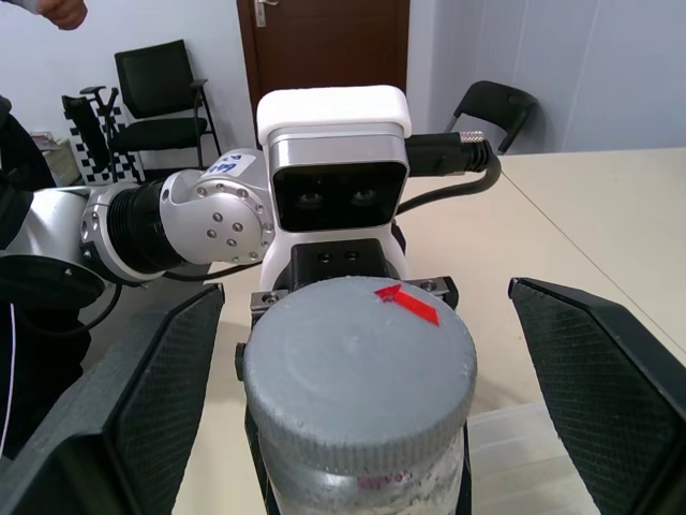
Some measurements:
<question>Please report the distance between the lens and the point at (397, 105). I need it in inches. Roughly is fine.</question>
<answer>Approximately 5 inches</answer>
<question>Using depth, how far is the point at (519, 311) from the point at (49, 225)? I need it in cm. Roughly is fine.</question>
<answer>Approximately 26 centimetres</answer>
